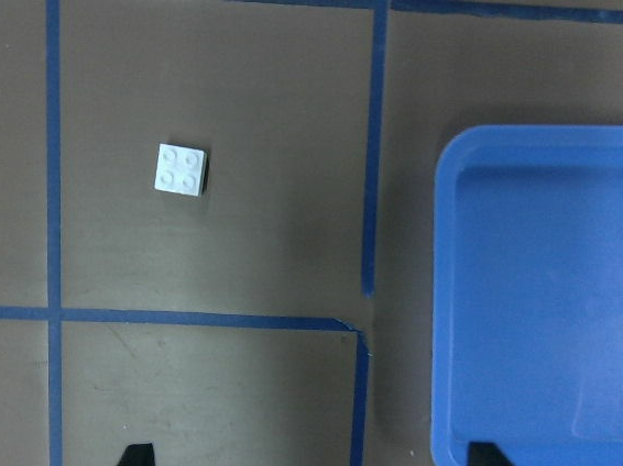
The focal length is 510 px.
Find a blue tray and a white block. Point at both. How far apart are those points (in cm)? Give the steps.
Blue tray: pixel (528, 356), depth ~ 40.5 cm
White block: pixel (181, 165), depth ~ 37.0 cm
Difference across the image ~ 30.6 cm
Depth difference = 40.5 - 37.0 = 3.5 cm
Distance = sqrt(difference across the image**2 + depth difference**2) = sqrt(30.6**2 + 3.5**2) = 30.8 cm
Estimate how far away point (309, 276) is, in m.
0.395
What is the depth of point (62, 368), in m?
0.401
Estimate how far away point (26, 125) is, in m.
0.378
